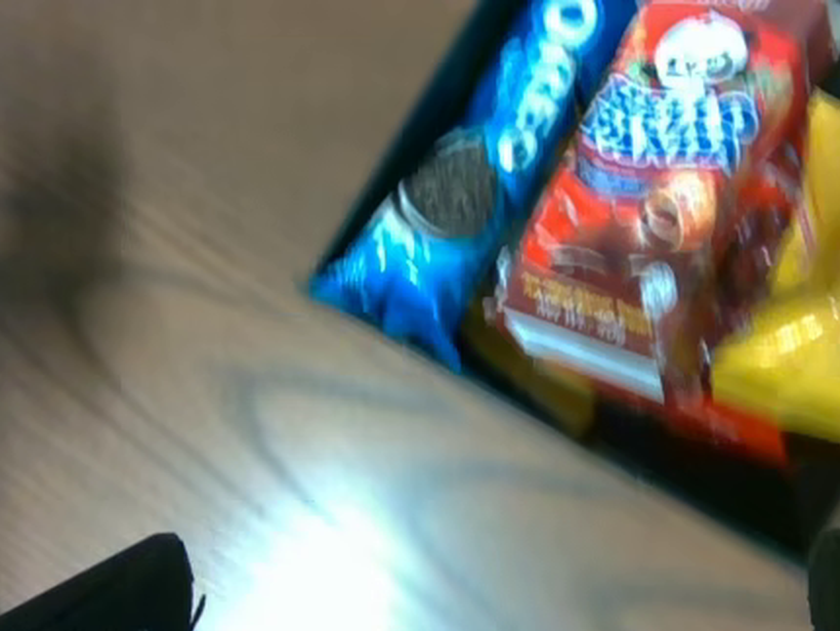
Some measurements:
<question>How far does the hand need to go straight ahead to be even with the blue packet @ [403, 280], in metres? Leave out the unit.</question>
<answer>0.127</answer>
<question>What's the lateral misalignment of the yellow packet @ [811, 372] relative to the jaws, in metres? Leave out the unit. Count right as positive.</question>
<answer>0.093</answer>
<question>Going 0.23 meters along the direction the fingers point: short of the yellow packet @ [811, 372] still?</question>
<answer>no</answer>
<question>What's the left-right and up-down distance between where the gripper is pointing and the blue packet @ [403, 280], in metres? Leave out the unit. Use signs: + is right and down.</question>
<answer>[-0.029, -0.005]</answer>
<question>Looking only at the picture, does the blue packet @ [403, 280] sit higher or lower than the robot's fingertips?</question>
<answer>higher</answer>
